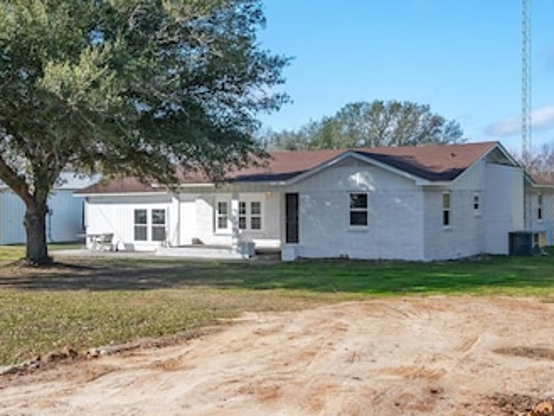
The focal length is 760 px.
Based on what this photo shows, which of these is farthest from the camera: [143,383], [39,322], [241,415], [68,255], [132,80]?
[68,255]

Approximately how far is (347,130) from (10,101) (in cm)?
4521

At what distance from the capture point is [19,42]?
1657cm

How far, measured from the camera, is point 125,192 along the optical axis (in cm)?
3001

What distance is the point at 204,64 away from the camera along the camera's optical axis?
63.4ft

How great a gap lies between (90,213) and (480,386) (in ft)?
84.9

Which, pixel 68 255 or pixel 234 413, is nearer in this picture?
pixel 234 413

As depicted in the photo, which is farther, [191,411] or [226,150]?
[226,150]

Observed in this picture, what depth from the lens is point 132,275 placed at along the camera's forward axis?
20.3m

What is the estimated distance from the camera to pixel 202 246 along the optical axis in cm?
2753

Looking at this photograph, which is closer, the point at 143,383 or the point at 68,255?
the point at 143,383

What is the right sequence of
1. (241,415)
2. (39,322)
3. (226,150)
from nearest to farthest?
(241,415)
(39,322)
(226,150)

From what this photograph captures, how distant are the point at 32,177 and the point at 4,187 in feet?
30.6

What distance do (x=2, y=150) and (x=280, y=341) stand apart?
13.5 metres

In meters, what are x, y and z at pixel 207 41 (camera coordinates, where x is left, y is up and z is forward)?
(1.71, 4.12, 18.70)

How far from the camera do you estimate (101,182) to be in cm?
2991

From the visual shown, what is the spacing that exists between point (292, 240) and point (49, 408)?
794 inches

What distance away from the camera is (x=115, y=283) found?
59.1 feet

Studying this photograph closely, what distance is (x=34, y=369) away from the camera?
8247mm

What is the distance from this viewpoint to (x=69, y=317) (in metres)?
12.1

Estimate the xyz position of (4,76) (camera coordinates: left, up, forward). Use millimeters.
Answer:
(6117, 2947, 16677)

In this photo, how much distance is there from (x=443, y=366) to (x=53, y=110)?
1150cm

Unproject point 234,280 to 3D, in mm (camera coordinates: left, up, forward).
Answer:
(1045, -1778, 18684)
